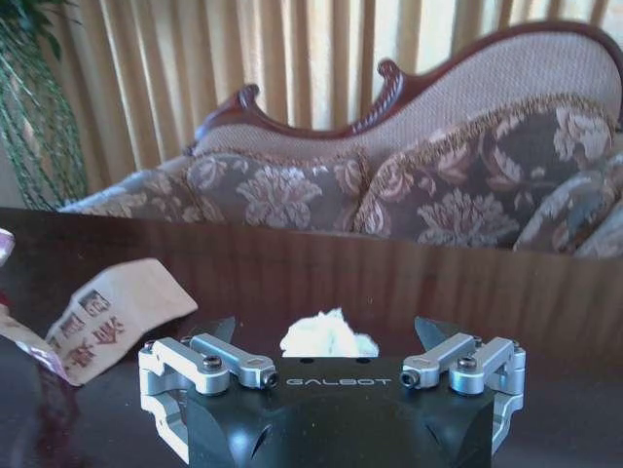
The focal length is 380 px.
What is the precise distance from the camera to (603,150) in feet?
3.603

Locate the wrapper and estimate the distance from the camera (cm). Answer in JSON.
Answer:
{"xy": [107, 313], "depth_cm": 28.0}

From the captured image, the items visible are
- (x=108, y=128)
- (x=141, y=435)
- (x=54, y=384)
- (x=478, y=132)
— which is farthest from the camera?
(x=108, y=128)

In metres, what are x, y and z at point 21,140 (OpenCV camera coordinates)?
(-1.309, -0.437, 1.729)

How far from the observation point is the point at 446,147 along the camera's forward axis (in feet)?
4.029

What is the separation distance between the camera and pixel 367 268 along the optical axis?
374 mm

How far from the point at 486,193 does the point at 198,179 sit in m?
1.015

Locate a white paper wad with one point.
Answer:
(330, 338)

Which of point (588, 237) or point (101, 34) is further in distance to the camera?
point (101, 34)

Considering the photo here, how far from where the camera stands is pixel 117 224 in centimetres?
49.9

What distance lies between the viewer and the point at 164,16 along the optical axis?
80.97 inches

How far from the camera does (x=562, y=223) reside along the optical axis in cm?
89.9

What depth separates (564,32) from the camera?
1231mm

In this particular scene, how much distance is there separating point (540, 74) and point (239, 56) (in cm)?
147.8

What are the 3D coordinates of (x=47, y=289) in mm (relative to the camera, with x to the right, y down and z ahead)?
(-248, 50, 359)

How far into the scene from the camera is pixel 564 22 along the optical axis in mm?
1235

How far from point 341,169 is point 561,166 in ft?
2.235

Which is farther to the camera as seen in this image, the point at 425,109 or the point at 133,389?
the point at 425,109

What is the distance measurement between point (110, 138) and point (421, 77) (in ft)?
6.499
